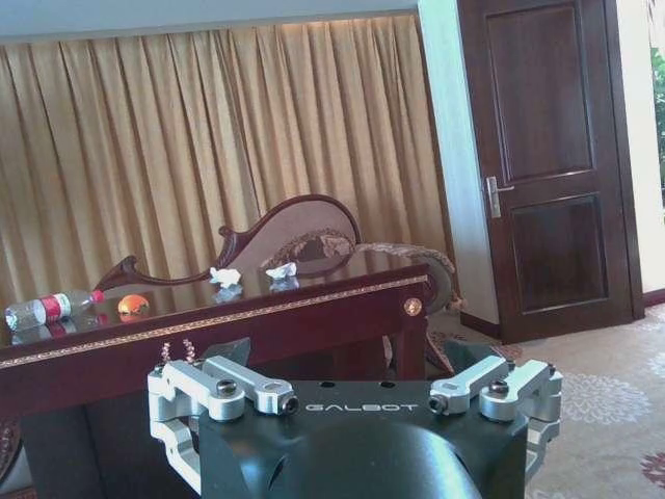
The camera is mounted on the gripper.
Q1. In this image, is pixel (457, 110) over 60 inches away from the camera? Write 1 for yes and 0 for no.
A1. 1

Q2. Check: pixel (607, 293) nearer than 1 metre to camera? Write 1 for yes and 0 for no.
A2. 0

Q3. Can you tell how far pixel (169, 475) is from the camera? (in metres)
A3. about 1.261 metres

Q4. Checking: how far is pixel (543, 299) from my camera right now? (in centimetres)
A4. about 237.6 centimetres

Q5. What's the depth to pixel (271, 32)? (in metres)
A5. about 2.942 metres

